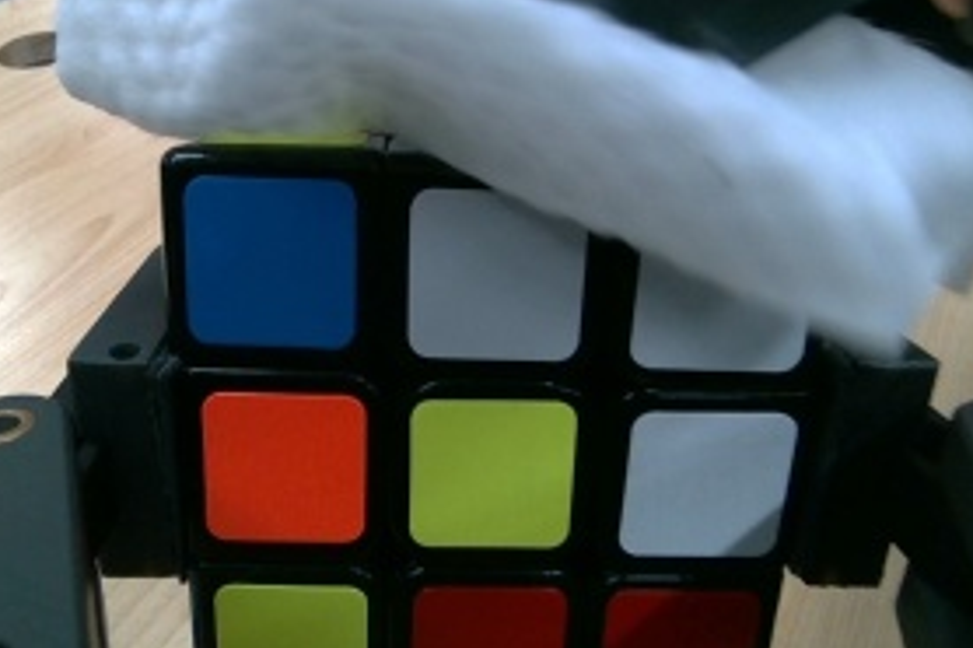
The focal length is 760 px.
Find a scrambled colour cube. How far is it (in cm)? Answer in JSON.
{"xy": [488, 429], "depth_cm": 7.5}
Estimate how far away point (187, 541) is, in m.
0.078
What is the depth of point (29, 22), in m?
0.462
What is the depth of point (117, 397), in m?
0.073
